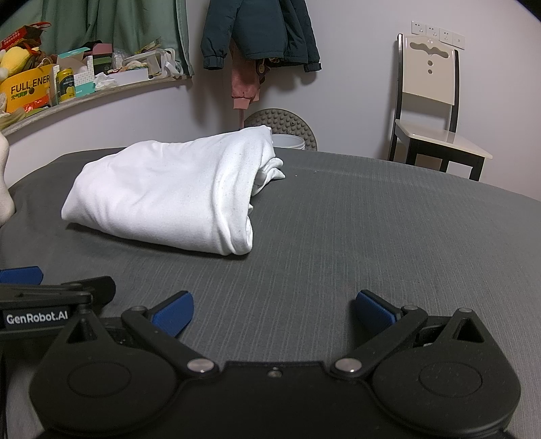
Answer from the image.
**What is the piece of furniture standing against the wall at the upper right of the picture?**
A wooden chair

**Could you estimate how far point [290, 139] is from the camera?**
1.17 m

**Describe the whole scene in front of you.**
I am looking across a large dark grey table with a bundled white cloth on its left side, and black gripper parts with blue pads are visible along the bottom. Behind the table, a dark jacket and a reddish garment hang by a pale wall, with a chair over to the right. At the upper left, a shelf full of assorted items sits in front of a green curtain.

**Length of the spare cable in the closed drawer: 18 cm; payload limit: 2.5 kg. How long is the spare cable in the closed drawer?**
18 cm

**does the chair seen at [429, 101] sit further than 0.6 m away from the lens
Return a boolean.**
true

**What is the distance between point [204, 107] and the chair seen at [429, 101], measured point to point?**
1.20 m

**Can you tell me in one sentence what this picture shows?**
A folded white cloth lies on a dark grey tabletop in front of my black gripper, with a chair, hanging clothes and a cluttered shelf in the background.

